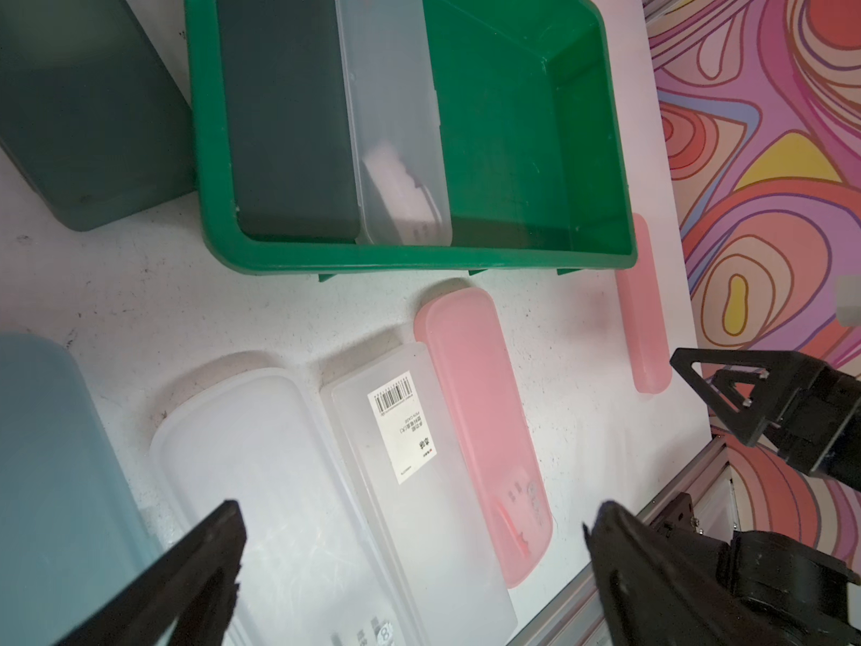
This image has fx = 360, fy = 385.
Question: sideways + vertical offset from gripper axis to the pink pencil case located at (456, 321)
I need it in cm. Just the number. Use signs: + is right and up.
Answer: [3.0, -3.6]

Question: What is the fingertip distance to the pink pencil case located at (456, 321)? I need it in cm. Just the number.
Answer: 18.3

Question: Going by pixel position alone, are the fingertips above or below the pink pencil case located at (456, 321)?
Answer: below

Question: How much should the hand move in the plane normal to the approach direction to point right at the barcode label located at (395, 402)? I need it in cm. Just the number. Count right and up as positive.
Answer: [-1.3, -5.4]

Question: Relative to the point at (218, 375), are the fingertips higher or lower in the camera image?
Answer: lower

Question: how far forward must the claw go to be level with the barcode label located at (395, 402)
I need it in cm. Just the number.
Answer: 11.1

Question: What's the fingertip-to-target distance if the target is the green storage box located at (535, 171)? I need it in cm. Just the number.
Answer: 35.4

